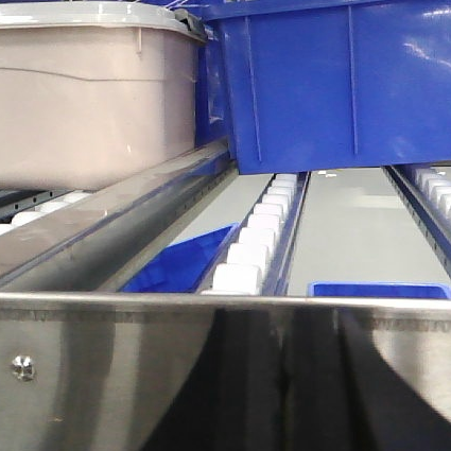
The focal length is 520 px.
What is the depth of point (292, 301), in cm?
14.3
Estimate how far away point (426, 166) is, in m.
0.566
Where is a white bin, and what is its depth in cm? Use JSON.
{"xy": [63, 94], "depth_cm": 42.7}
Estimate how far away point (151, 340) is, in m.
0.156
